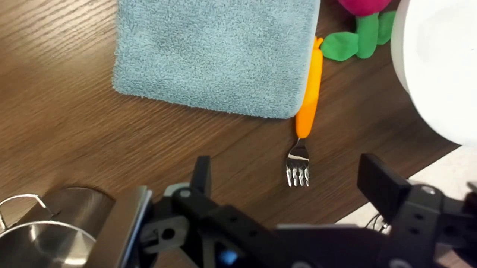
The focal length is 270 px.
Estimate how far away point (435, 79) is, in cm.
25.2
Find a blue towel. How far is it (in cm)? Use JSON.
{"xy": [214, 54], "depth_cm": 23.5}
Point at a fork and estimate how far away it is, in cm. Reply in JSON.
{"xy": [297, 158], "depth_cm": 29.8}
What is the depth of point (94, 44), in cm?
23.7
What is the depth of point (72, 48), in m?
0.235
